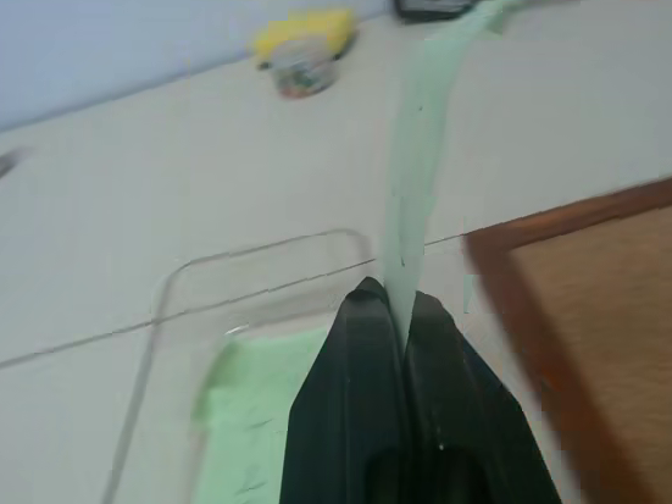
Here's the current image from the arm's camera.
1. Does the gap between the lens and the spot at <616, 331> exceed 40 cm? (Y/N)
N
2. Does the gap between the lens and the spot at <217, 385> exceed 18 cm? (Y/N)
Y
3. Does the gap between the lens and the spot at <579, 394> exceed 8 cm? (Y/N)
Y
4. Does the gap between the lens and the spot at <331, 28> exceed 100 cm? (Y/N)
N
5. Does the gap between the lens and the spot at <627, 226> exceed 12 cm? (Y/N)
Y
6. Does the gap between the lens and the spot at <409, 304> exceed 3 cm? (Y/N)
Y
